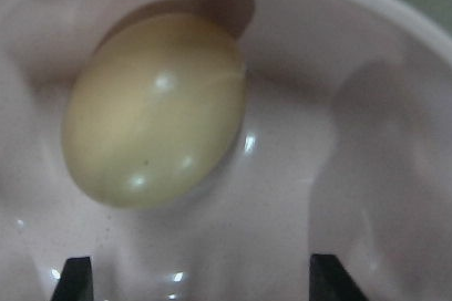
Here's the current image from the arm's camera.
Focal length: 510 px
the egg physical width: 42 millimeters.
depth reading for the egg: 122 millimeters.
